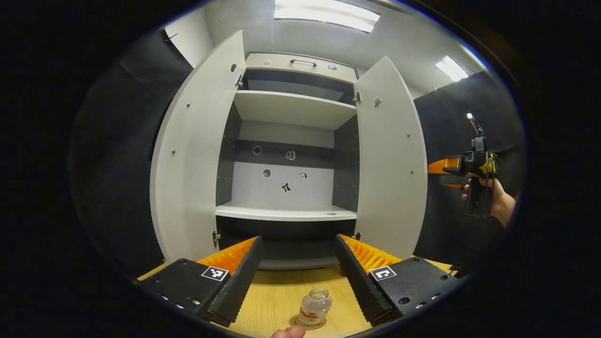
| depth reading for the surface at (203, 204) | 11.2 inches |
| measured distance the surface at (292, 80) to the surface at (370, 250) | 26.9 inches |
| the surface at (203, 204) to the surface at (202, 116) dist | 8.7 inches |
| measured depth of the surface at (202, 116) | 9.2 inches |
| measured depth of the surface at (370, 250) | 4.1 inches |
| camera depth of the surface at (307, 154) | 28.4 inches |
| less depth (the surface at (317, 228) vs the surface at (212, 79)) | the surface at (212, 79) |
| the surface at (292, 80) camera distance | 21.1 inches |
